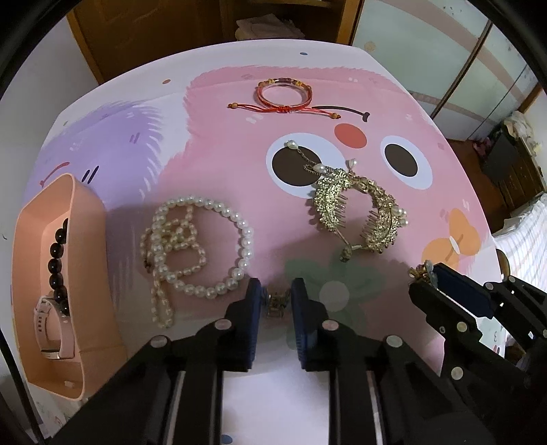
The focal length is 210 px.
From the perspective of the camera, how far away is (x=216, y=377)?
0.053 meters

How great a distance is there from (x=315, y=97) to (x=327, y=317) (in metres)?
0.220

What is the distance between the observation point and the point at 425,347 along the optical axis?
0.117m

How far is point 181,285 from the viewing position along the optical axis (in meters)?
0.127

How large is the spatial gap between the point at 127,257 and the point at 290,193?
0.444 ft

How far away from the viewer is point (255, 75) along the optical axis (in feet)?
0.690

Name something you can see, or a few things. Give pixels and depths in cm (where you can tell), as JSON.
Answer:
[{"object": "pearl necklace", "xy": [195, 250]}, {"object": "peach tray", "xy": [92, 274], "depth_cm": 10.8}, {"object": "gold hair comb", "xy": [359, 212], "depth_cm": 15.2}, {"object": "dark bead bracelet", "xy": [56, 260]}, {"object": "pink watch", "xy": [55, 329]}, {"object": "small gold clip", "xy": [276, 303], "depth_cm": 12.9}]

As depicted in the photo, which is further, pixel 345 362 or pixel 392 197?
pixel 392 197

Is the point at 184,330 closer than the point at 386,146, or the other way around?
the point at 184,330

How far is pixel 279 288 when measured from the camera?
0.132 m

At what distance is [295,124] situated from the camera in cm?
18.0

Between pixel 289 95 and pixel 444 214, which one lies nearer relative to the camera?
pixel 444 214

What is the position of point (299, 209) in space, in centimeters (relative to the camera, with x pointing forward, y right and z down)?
(15.1, 2.0, -1.7)

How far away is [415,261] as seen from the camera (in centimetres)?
14.1

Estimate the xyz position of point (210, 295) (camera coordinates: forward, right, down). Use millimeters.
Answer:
(128, -40, 41)

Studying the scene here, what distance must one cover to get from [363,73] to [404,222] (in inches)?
9.88

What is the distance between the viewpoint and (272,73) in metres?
0.213

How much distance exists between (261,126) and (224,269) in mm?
131
